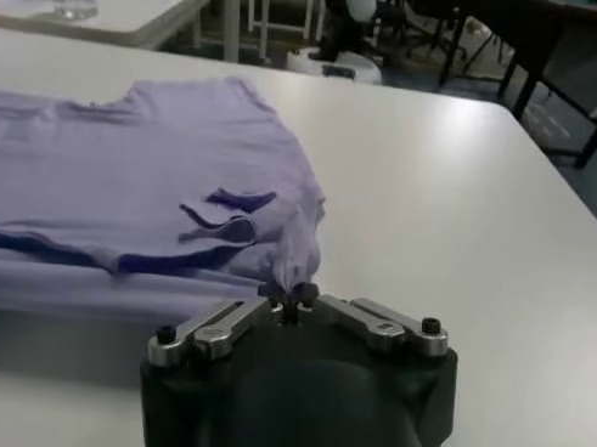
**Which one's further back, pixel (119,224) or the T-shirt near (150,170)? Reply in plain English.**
Of pixel (119,224) and the T-shirt near (150,170), the one farther from the camera is the T-shirt near (150,170).

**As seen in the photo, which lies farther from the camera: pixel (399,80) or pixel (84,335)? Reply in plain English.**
In this photo, of pixel (399,80) and pixel (84,335), the more distant one is pixel (399,80).

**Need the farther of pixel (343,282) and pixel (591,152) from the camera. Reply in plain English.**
Between pixel (343,282) and pixel (591,152), the object deeper in the scene is pixel (591,152).

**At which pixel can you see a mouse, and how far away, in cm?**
I don't see the mouse anywhere in the frame.

